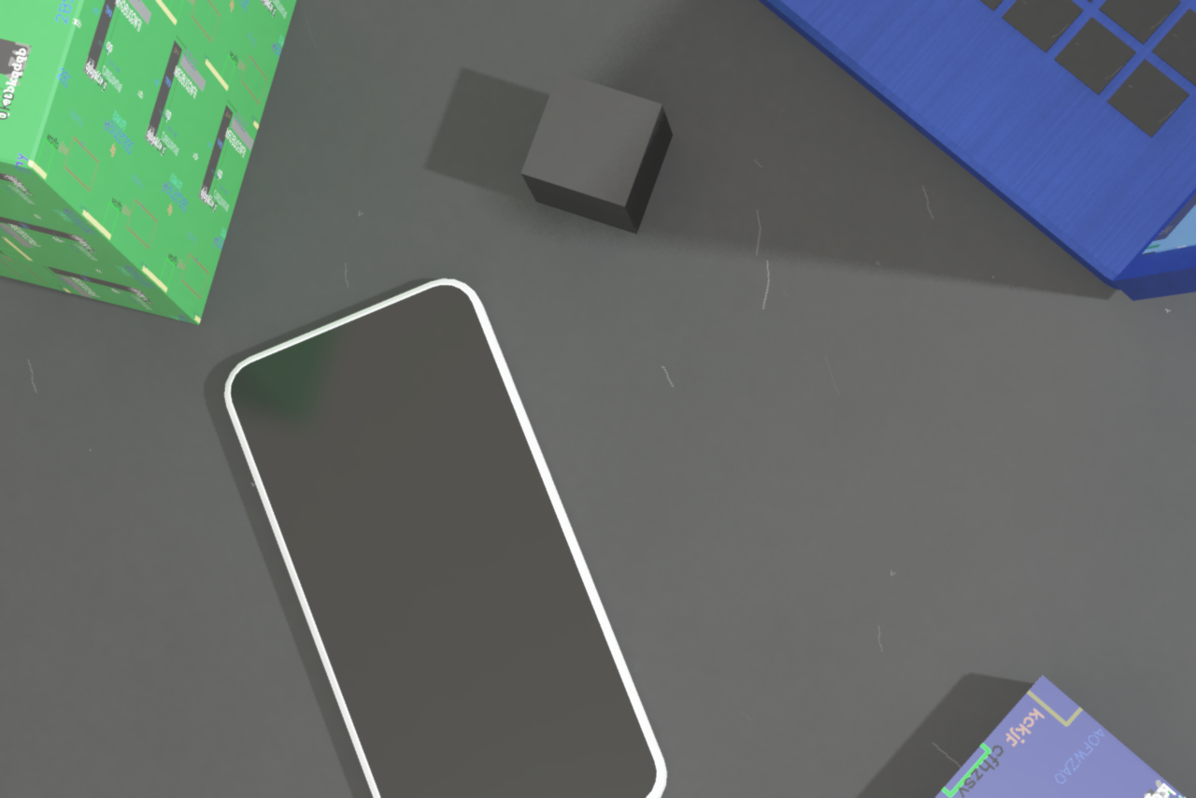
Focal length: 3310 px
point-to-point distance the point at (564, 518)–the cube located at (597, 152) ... 4.0 inches
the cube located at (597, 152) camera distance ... 35.9 inches
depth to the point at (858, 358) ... 36.3 inches
